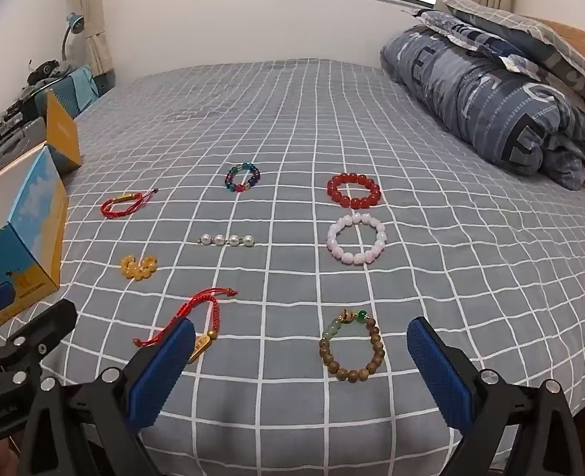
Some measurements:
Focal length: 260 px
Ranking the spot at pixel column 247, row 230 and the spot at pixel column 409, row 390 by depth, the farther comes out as the spot at pixel column 247, row 230.
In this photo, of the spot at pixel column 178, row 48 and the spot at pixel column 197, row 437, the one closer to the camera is the spot at pixel column 197, row 437.
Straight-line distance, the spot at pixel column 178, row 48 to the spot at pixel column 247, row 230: 126.0 cm.
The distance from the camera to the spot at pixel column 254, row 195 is 34.1 cm.
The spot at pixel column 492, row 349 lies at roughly 17.5 cm from the camera.
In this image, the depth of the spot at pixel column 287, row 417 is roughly 15.3 cm.
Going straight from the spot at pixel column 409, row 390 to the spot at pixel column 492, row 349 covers 10.0 cm.
